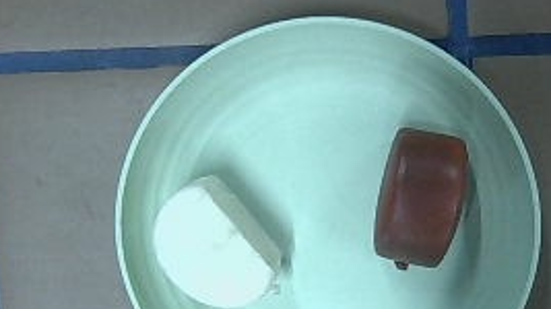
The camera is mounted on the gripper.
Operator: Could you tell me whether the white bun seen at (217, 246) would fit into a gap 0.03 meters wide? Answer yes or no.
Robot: No
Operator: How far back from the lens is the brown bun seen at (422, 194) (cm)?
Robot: 42.7 centimeters
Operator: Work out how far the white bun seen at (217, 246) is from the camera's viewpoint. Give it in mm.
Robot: 436 millimeters
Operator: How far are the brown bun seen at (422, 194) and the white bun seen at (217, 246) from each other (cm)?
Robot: 9.6 centimeters
